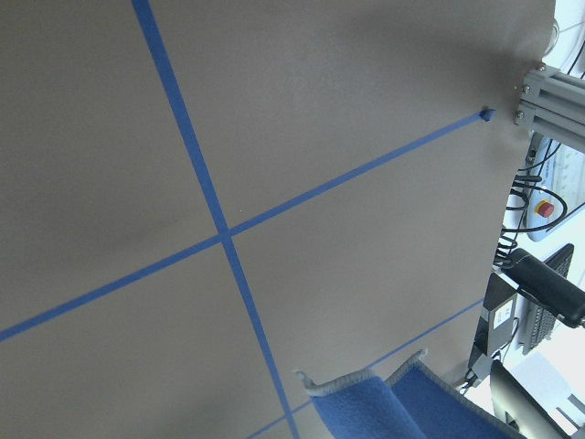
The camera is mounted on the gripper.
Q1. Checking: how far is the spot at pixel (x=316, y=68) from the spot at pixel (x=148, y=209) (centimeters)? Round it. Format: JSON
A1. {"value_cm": 18}

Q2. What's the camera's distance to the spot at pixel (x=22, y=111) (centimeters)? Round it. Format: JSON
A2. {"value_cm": 26}

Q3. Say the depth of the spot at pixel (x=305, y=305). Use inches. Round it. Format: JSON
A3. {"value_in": 20}

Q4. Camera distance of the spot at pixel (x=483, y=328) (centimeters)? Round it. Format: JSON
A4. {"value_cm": 97}

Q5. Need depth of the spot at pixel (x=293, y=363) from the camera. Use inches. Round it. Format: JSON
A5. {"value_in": 23}

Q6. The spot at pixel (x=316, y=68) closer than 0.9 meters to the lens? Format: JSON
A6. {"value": true}

